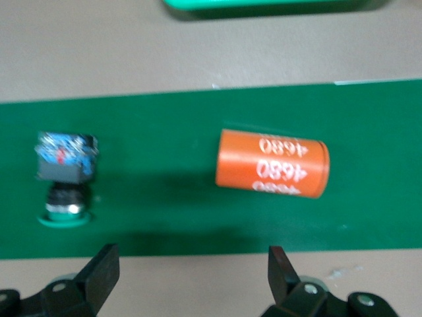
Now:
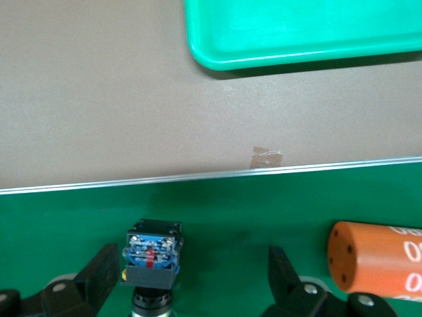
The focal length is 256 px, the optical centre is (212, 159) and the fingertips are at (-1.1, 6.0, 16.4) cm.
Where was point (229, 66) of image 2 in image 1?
[191, 5]
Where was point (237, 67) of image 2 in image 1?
[196, 6]
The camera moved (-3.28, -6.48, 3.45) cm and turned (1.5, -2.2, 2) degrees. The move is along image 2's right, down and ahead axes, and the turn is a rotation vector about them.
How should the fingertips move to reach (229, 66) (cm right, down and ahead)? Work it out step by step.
Same point in image 1: (191, 5)
Lens distortion: small
Without the rotation = (191, 5) rotated by (-1.5, 2.2, -2) degrees = (196, 15)
Disparity in y = 15 - 66 = -51 px
Pixels from centre = 15 - 159 = -144 px
Depth = (focal length · move down - pixels from centre · move ahead) / disparity = (256 · (-6.48) - (-144) · 3.45) / (-51) = (-1658.88 - (-496.8)) / (-51) = -1162.08 / (-51) = 22.8 cm
Right of the camera = (x - centre x) · depth / focal length = (229 - 212) · 22.8 / 256 = 1.5 cm
Down from the camera = (y - centre y) · depth / focal length = (66 - 159) · 22.8 / 256 = -8.3 cm
From the fingertips = (right, down, depth) - fingertips = (1.5, -8.3, 22.8) - (-1.1, 6.0, 16.4) = (2.6, -14.3, 6.4) cm
Between the fingers? no
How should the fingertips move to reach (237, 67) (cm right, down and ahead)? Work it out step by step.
Same point in image 1: (196, 6)
Lens distortion: small
Without the rotation = (196, 6) rotated by (-1.5, 2.2, -2) degrees = (201, 16)
Disparity in y = 16 - 67 = -51 px
Pixels from centre = 16 - 159 = -143 px
Depth = (focal length · move down - pixels from centre · move ahead) / disparity = (256 · (-6.48) - (-143) · 3.45) / (-51) = (-1658.88 - (-493.35)) / (-51) = -1165.53 / (-51) = 22.9 cm
Right of the camera = (x - centre x) · depth / focal length = (237 - 212) · 22.9 / 256 = 2.2 cm
Down from the camera = (y - centre y) · depth / focal length = (67 - 159) · 22.9 / 256 = -8.2 cm
From the fingertips = (right, down, depth) - fingertips = (2.2, -8.2, 22.9) - (-1.1, 6.0, 16.4) = (3.3, -14.2, 6.5) cm
Between the fingers? no
